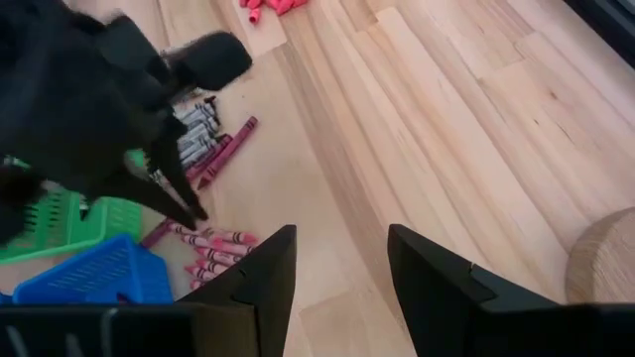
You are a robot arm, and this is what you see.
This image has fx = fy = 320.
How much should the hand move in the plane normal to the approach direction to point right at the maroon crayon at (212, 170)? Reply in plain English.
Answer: To center the maroon crayon at (212, 170) on the tool axis, the gripper moves 113 millimeters left and 48 millimeters down.
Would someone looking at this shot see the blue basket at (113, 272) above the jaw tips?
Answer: No.
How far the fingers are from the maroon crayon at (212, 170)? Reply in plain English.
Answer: About 243 millimeters from the maroon crayon at (212, 170).
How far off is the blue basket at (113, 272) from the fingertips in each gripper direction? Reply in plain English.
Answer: 195 millimeters left, 126 millimeters down and 149 millimeters forward to get there.
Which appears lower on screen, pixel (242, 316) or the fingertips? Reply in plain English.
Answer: In the photo, pixel (242, 316) appears lower than the fingertips.
